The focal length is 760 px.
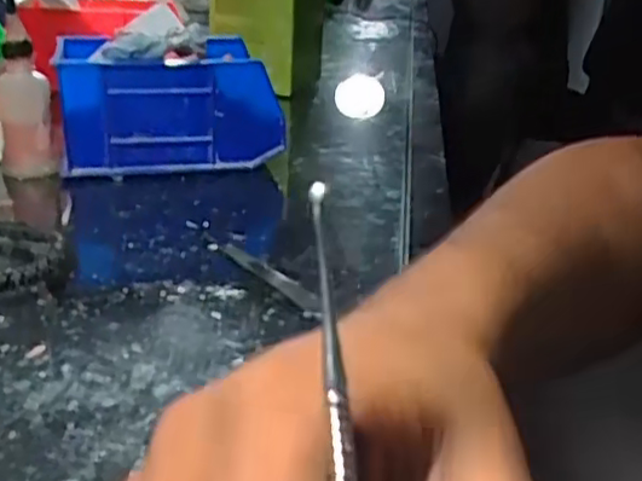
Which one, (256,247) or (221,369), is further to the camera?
(256,247)

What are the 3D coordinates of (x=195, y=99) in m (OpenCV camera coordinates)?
(-0.095, -0.107, 0.571)

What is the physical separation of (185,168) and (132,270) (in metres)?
0.153

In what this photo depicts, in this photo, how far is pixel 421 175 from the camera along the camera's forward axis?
59.9 cm

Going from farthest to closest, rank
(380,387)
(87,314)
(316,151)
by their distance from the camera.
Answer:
(316,151) → (87,314) → (380,387)

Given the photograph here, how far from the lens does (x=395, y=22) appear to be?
138.0 cm

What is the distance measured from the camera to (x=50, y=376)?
13.28 inches

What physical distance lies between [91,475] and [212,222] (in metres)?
0.240

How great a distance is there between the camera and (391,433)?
13.7cm

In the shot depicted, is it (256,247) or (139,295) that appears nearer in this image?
(139,295)

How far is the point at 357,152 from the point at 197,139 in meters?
0.143

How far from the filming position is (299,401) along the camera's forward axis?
5.19 inches

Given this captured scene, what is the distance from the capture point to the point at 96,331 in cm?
37.3

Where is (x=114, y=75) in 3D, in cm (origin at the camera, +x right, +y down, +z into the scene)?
(-15.1, -12.1, 55.1)

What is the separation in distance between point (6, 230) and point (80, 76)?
141 millimetres

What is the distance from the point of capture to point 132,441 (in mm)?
298

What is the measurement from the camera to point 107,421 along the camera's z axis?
311 millimetres

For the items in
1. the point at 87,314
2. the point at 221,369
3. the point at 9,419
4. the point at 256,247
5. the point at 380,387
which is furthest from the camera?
the point at 256,247

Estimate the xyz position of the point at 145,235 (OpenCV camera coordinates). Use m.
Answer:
(-0.112, -0.003, 0.483)

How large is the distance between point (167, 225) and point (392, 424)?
1.246ft

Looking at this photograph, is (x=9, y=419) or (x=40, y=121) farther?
(x=40, y=121)

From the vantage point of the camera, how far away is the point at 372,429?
0.443ft

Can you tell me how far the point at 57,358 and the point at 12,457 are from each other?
0.226 ft
